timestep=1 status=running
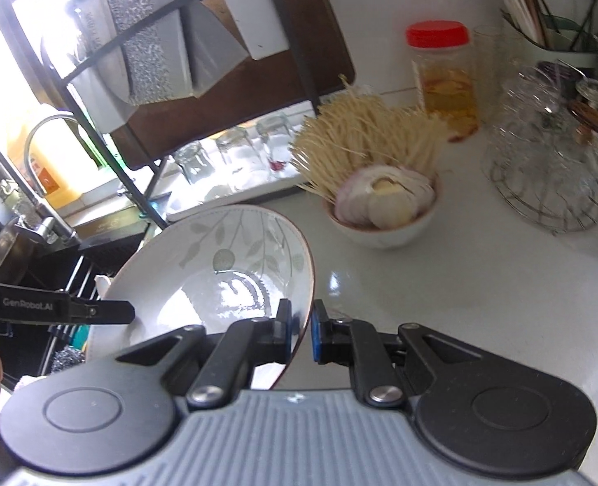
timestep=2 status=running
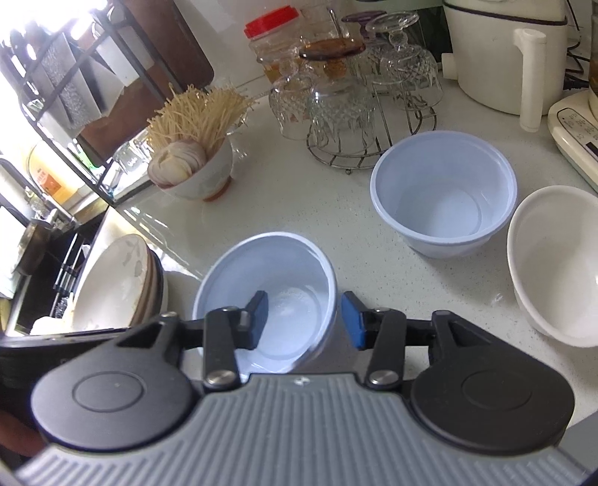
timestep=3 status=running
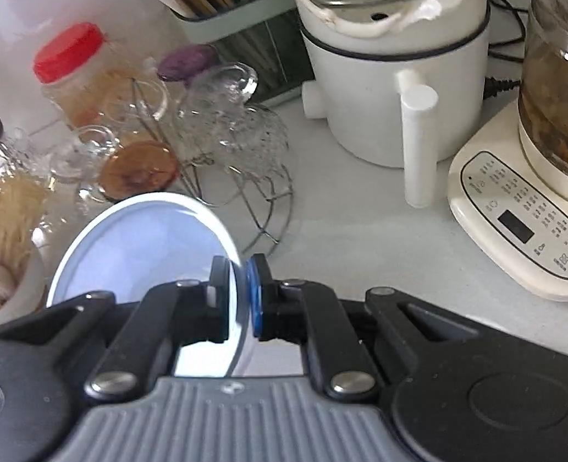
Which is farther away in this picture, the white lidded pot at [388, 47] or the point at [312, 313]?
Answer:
white lidded pot at [388, 47]
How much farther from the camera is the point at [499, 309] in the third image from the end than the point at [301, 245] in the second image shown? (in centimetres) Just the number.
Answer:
4.9
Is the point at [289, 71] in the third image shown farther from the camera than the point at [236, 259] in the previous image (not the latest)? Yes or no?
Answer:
yes
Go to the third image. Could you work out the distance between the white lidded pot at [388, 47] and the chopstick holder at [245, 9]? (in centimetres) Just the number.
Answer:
17.5
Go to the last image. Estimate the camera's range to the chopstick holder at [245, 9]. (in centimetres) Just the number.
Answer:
35.9
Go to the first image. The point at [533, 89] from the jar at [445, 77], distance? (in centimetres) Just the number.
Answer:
15.4
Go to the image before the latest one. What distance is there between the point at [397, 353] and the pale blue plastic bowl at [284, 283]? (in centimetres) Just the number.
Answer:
16.6
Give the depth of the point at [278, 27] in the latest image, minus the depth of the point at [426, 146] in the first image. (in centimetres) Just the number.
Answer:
12.6
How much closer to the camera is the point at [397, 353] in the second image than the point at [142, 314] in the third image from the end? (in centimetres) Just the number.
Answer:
13.5
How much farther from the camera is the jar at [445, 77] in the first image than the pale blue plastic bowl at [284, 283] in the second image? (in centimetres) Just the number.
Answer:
11.0
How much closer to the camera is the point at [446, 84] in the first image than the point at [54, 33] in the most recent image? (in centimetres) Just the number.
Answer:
5.8
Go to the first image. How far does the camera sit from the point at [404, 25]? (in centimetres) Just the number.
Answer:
35.1
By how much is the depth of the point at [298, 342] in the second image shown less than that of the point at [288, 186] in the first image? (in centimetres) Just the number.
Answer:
20.5
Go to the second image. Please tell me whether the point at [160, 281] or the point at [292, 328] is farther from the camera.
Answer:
point at [160, 281]
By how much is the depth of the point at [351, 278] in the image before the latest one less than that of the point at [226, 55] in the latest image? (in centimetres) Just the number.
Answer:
17.2
